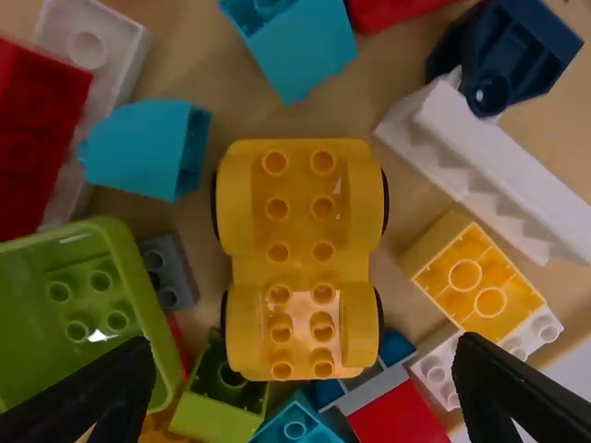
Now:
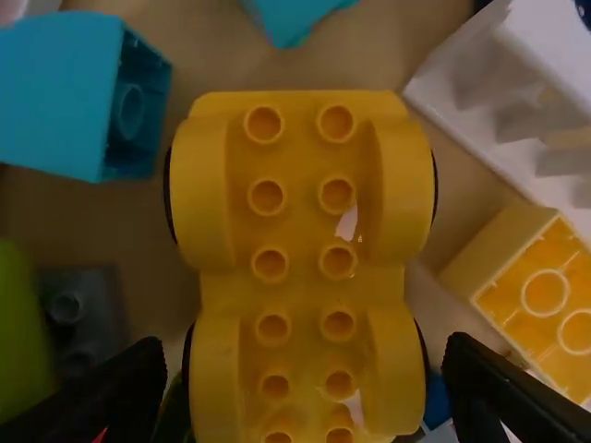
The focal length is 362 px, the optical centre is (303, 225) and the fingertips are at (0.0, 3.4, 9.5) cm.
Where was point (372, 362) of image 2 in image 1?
[345, 319]
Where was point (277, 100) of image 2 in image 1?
[284, 146]
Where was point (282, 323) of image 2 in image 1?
[285, 291]
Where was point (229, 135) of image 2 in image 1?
[253, 169]
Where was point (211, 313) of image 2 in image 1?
[238, 284]
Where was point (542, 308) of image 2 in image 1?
[463, 286]
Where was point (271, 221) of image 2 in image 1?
[280, 225]
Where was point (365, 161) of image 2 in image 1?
[341, 188]
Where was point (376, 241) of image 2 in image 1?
[347, 239]
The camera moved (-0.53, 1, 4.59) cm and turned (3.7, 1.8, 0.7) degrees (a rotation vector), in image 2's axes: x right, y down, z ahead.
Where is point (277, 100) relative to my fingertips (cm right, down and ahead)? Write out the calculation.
In image 1: (284, 146)
Lens distortion: small
Without the rotation = (284, 146) rotated by (-3.7, -1.8, -0.7) degrees = (272, 170)
Shift in y = 170 - 100 = 70 px
Pixels from centre = 170 - 225 = -55 px
Depth = (focal length * move down - pixels from centre * move ahead) / shift = (362 * 1 - (-55) * 4.59) / 70 = (362 - (-252.45)) / 70 = 614.45 / 70 = 8.8 cm
Right of the camera = (x - centre x) * depth / focal length = (277 - 303) * 8.8 / 362 = -0.6 cm
Down from the camera = (y - centre y) * depth / focal length = (100 - 225) * 8.8 / 362 = -3.0 cm
Offset = (right, down, depth) - fingertips = (-0.6, -3.0, 8.8) - (0.0, 3.4, 9.5) = (-0.6, -6.4, -0.7) cm
Between the fingers? no
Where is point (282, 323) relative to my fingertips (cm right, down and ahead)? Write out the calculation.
In image 1: (285, 291)
Lens distortion: small
Without the rotation = (285, 291) rotated by (-3.7, -1.8, -0.7) degrees = (274, 316)
Shift in x = 274 - 282 = -8 px, too small to triangulate
Estimated depth ~ 8.5 cm
Right of the camera = (x - centre x) * depth / focal length = (282 - 303) * 8.5 / 362 = -0.5 cm
Down from the camera = (y - centre y) * depth / focal length = (323 - 225) * 8.5 / 362 = 2.3 cm
Offset = (right, down, depth) - fingertips = (-0.5, 2.3, 8.5) - (0.0, 3.4, 9.5) = (-0.5, -1.1, -1.0) cm
Between the fingers? maybe
